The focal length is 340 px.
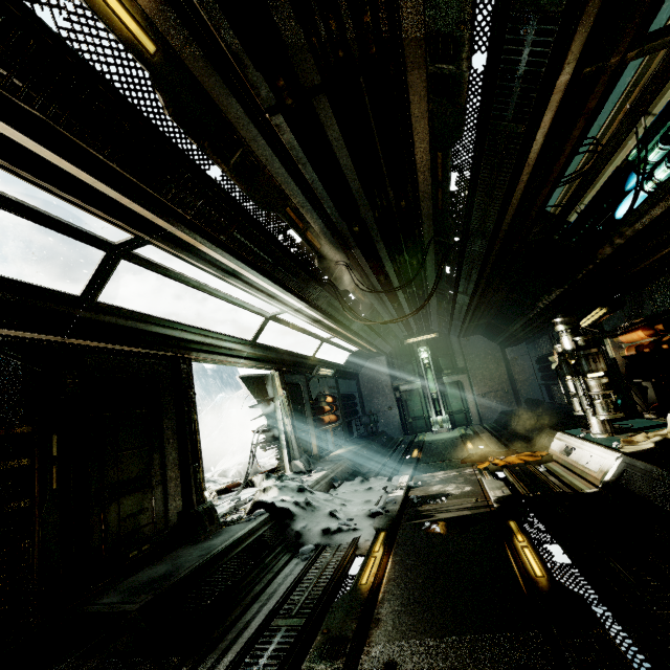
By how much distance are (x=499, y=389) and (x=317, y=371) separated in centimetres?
904

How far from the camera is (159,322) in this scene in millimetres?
4855

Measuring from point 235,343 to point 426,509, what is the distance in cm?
459

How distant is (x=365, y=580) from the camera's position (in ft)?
11.8

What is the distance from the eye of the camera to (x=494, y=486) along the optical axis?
597 cm

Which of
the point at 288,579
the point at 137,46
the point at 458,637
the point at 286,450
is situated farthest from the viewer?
the point at 286,450

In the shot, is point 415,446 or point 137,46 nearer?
point 137,46

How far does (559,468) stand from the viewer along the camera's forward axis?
6.45 m

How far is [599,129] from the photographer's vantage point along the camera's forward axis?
4445 millimetres

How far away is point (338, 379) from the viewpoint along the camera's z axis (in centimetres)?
1434

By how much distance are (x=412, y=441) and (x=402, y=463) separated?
14.1 ft

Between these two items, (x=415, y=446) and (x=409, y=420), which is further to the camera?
(x=409, y=420)

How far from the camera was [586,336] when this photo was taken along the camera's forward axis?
20.4 feet

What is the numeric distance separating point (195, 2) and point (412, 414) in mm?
15903

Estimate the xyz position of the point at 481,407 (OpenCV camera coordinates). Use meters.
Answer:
(6.71, 3.34, 15.40)

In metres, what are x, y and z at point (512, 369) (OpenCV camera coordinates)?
(8.09, 1.55, 15.27)

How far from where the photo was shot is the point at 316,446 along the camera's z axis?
10.0 metres

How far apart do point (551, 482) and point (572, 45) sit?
19.5ft

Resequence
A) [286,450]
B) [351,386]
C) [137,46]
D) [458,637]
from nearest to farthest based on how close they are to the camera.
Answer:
[137,46] < [458,637] < [286,450] < [351,386]

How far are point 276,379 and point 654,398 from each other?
8.51 metres

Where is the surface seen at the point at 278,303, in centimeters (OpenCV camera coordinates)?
(-109, -62, 652)

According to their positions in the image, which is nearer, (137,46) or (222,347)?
(137,46)

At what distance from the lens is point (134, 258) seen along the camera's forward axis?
4020 mm
